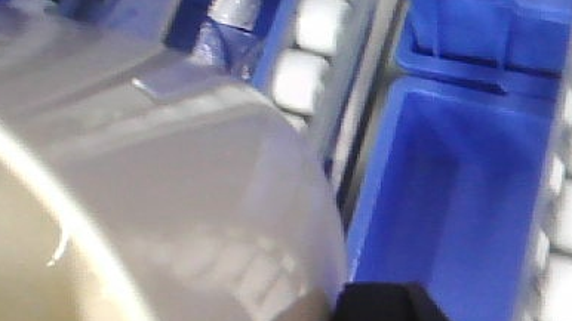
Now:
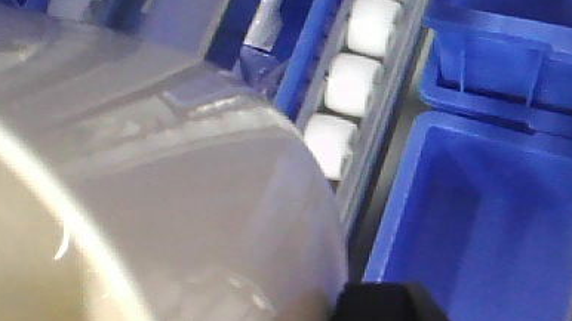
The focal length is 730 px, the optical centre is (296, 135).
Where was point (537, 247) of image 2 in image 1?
[514, 210]
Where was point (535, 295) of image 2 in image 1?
[513, 253]
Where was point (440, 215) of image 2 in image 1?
[420, 182]
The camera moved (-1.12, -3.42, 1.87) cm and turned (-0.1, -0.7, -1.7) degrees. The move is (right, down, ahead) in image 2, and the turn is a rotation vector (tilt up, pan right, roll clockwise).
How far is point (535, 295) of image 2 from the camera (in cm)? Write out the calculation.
In image 1: (513, 253)
Lens distortion: small
With the camera's turn undone = (513, 253) rotated by (0.1, 0.7, 1.7) degrees = (519, 259)
Parallax in y = 259 − 295 = -36 px
Pixels from centre = 259 − 135 = 124 px
Depth = (focal length × move down − pixels from centre × move ahead) ÷ parallax = (730 × (-3.42) − 124 × 1.87) ÷ (-36) = (-2496.6 − 231.88) ÷ (-36) = -2728.48 ÷ (-36) = 75.8 cm
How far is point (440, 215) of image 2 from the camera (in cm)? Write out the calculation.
In image 1: (420, 182)
Lens distortion: small
With the camera's turn undone = (420, 182) rotated by (0.1, 0.7, 1.7) degrees = (428, 185)
Parallax in y = 185 − 215 = -30 px
Pixels from centre = 185 − 135 = 50 px
Depth = (focal length × move down − pixels from centre × move ahead) ÷ parallax = (730 × (-3.42) − 50 × 1.87) ÷ (-30) = (-2496.6 − 93.5) ÷ (-30) = -2590.1 ÷ (-30) = 86.3 cm
